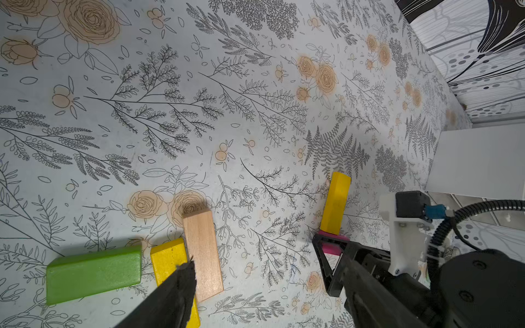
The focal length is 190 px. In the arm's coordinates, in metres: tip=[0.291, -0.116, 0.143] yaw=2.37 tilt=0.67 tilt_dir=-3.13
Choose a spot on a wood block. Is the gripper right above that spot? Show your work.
Wood block: at (197, 221)
Where the gripper would land: (210, 213)
Gap right in the image ~ -0.014 m
Gap up in the image ~ -0.006 m
Image right, in the arm's axes = (cos(yaw), sin(yaw)) = (cos(2.37), sin(2.37)) = (-0.717, 0.697)
Image up, in the arm's axes = (-sin(yaw), cos(yaw)) = (-0.697, -0.717)
Move = gap right * image right + gap up * image up = -0.014 * (-0.717, 0.697) + (-0.006) * (-0.697, -0.717) = (0.014, -0.005) m
New position = tip + move = (0.291, -0.116) + (0.014, -0.005) = (0.305, -0.121) m
Length of the move = sqrt(0.014**2 + (-0.005)**2) = 0.015 m
Lined up (within 0.02 m)? 0.015 < 0.02, so yes
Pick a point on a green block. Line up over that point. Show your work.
Green block: at (81, 276)
Where the gripper would land: (210, 213)
Gap right in the image ~ -0.106 m
Gap up in the image ~ -0.036 m
Image right, in the arm's axes = (cos(yaw), sin(yaw)) = (cos(2.37), sin(2.37)) = (-0.717, 0.697)
Image up, in the arm's axes = (-sin(yaw), cos(yaw)) = (-0.697, -0.717)
Move = gap right * image right + gap up * image up = -0.106 * (-0.717, 0.697) + (-0.036) * (-0.697, -0.717) = (0.101, -0.048) m
New position = tip + move = (0.291, -0.116) + (0.101, -0.048) = (0.392, -0.164) m
Length of the move = sqrt(0.101**2 + (-0.048)**2) = 0.112 m
Lined up before the move (within 0.02 m)? 0.112 >= 0.02, so no
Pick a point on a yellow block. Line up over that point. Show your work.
Yellow block: at (340, 185)
Where the gripper would land: (210, 213)
Gap right in the image ~ 0.202 m
Gap up in the image ~ 0.017 m
Image right, in the arm's axes = (cos(yaw), sin(yaw)) = (cos(2.37), sin(2.37)) = (-0.717, 0.697)
Image up, in the arm's axes = (-sin(yaw), cos(yaw)) = (-0.697, -0.717)
Move = gap right * image right + gap up * image up = 0.202 * (-0.717, 0.697) + 0.017 * (-0.697, -0.717) = (-0.157, 0.129) m
New position = tip + move = (0.291, -0.116) + (-0.157, 0.129) = (0.134, 0.013) m
Length of the move = sqrt((-0.157)**2 + 0.129**2) = 0.203 m
Lined up before the move (within 0.02 m)? 0.203 >= 0.02, so no
